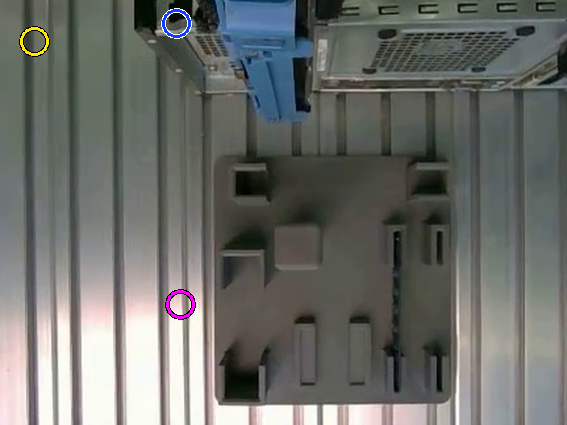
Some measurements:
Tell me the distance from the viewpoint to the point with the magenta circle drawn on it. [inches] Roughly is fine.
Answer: 18 in.
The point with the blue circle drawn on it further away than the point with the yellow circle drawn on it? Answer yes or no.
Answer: No.
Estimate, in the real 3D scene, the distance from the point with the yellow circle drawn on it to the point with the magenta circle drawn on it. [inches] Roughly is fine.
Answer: 11 in.
